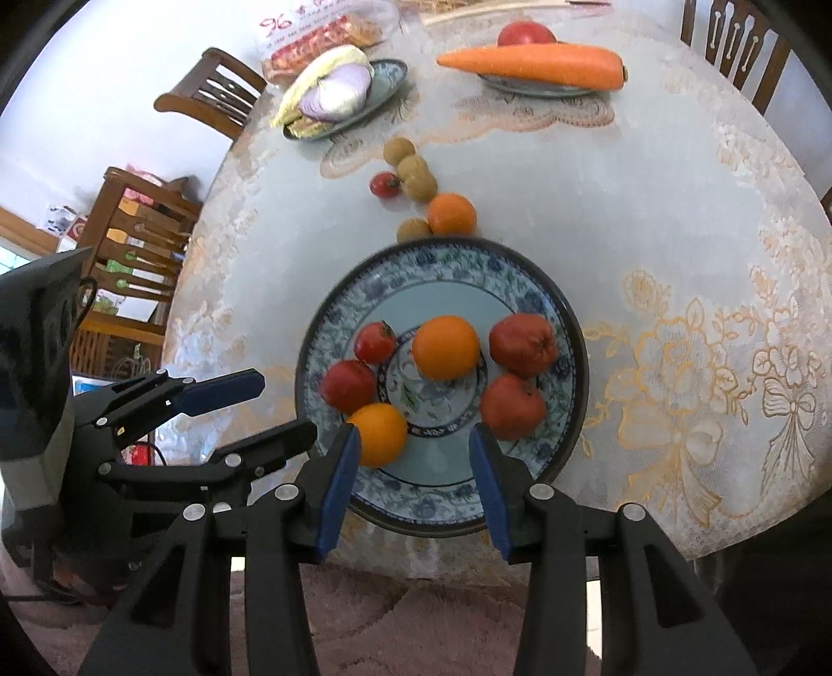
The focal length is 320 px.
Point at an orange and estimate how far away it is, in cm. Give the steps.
Position in the image: (446, 343)
Opposite edges: (411, 351), (479, 344)
Span in pixels = √((479 − 411)² + (351 − 344)²) = 68 px
Physical span ≈ 3.5 cm
Depth = focal length × physical span ÷ span in pixels = 320 × 3.5 ÷ 68 = 16.5 cm
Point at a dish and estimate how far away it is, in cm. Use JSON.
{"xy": [527, 88], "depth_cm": 21.9}
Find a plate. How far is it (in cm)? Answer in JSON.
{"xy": [426, 494], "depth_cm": 16.9}
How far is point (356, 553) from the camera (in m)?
0.18
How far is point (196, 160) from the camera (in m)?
1.13
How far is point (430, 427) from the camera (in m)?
0.18
